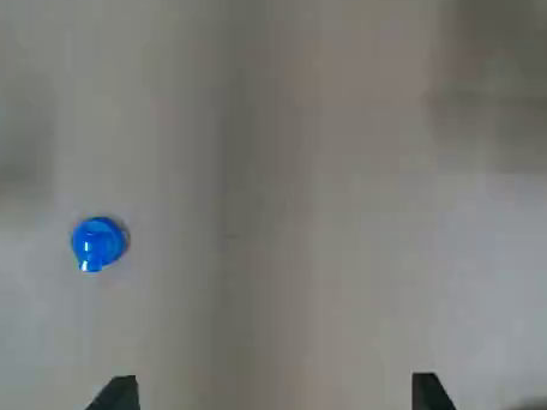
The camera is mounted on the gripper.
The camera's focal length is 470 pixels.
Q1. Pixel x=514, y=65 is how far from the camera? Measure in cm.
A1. 57.3

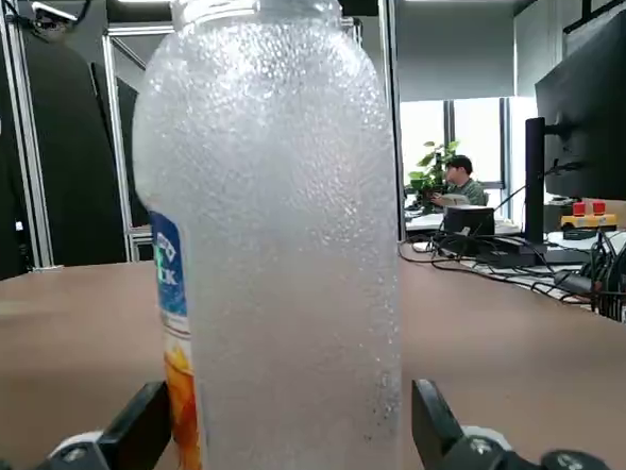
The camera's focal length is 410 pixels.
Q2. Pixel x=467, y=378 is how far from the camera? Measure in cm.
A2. 37.4

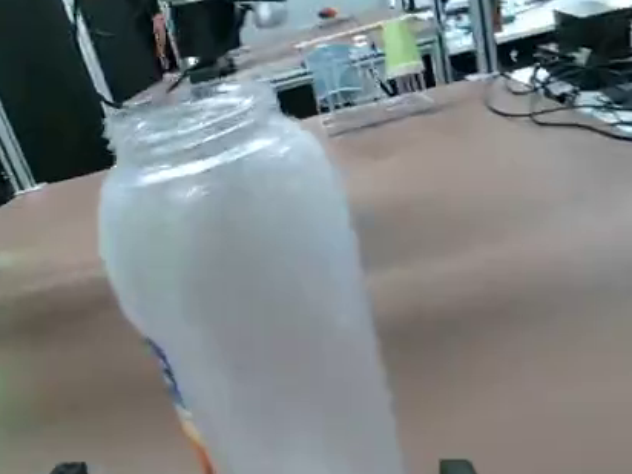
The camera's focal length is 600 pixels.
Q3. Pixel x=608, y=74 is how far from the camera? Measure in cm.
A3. 96.6

